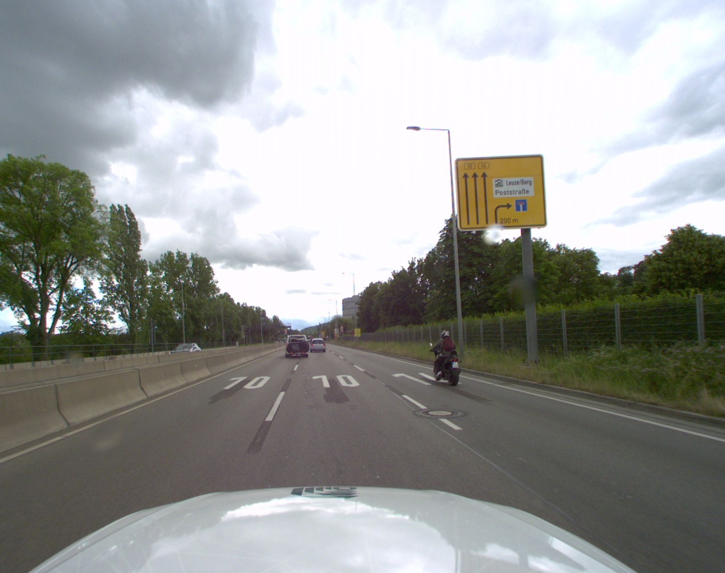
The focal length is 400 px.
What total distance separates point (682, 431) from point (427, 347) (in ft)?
70.1

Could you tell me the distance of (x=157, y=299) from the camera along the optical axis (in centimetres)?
5788

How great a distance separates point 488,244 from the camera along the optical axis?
46001 millimetres

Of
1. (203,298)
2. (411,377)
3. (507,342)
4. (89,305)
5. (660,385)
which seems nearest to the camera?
(660,385)

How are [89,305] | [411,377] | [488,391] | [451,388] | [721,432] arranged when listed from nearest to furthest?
[721,432] → [488,391] → [451,388] → [411,377] → [89,305]

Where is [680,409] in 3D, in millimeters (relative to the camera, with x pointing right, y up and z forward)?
(5442, -2146, 7382)

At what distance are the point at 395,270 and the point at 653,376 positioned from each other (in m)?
63.2

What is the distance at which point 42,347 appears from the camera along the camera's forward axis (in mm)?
29668

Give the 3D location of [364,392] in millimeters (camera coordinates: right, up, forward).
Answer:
(13, -2905, 10781)

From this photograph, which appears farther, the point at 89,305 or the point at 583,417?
the point at 89,305

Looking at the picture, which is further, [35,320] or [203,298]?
[203,298]

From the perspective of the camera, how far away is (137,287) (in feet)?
159

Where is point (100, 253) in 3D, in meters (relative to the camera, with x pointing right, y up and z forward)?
(-21.92, 2.72, 31.59)

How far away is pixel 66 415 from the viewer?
6.46 metres

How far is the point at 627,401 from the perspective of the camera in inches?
331

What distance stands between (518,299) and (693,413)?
32.5 metres

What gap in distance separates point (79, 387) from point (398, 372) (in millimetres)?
12417

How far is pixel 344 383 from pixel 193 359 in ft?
21.0

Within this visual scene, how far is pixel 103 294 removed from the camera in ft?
154

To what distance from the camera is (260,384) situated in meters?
12.9

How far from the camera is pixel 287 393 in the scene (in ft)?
35.1

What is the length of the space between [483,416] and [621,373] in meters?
4.36
